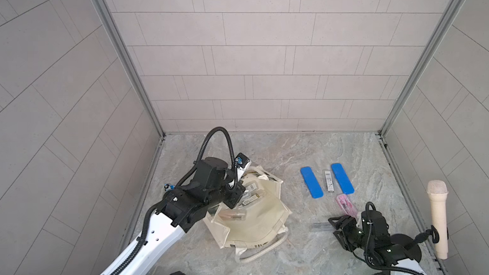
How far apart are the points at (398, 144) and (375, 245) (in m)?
0.648
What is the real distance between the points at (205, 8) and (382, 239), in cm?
92.4
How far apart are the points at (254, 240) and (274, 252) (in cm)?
12.2
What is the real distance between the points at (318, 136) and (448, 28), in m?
0.638
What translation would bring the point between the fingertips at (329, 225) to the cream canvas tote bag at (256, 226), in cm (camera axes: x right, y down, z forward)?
-26.4, 0.0, -1.9
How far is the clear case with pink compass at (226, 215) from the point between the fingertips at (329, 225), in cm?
38.4
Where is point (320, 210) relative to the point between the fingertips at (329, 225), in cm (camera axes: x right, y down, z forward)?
-1.3, -3.2, 8.8
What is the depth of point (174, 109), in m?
1.131
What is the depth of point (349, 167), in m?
1.077
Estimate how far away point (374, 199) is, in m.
0.969
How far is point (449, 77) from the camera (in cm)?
82.1
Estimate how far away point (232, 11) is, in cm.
81.5
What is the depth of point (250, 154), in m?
1.124
